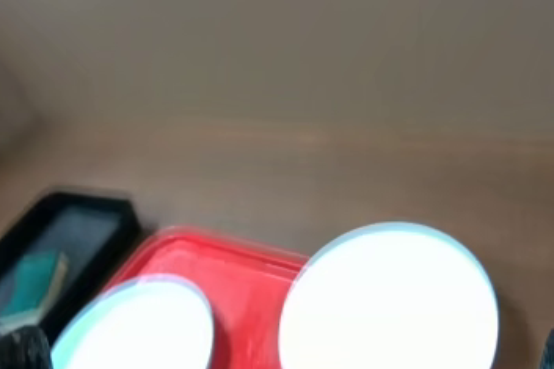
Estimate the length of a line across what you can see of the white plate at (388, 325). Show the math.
True size ≈ 17.9 cm
Opposite edges: (280, 332), (496, 332)
Apparent size = 496 - 280 = 216 px
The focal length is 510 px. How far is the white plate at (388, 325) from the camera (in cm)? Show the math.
Distance = focal length * true size / apparent size = 510 * 17.9 / 216 = 42.3 cm
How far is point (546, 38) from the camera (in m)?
0.496
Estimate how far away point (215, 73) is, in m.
0.730
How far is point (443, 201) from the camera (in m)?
0.546
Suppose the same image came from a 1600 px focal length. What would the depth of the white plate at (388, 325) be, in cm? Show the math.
Distance = focal length * true size / apparent size = 1600 * 17.9 / 216 = 132.6 cm
